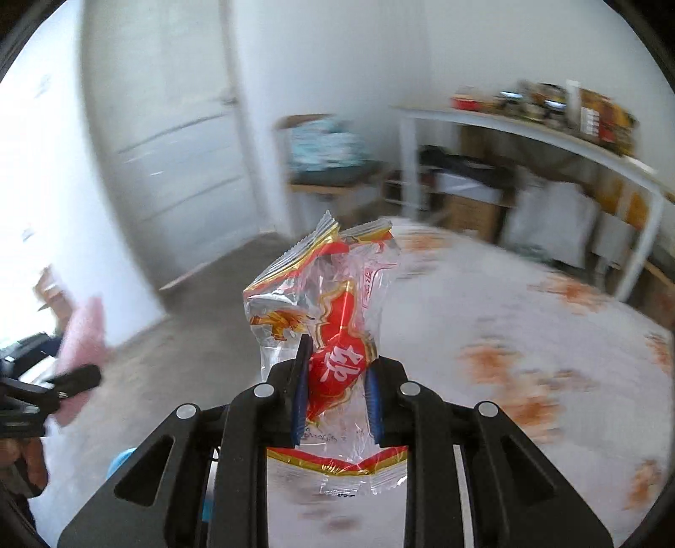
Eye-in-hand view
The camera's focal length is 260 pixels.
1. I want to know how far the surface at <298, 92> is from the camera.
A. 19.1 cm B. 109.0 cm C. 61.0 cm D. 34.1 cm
B
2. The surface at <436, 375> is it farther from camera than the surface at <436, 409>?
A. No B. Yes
B
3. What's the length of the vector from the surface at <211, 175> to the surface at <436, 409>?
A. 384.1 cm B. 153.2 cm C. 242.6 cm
B
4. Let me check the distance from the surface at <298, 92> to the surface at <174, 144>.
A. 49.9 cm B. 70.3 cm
B
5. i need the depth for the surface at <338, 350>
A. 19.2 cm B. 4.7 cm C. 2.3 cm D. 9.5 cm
D
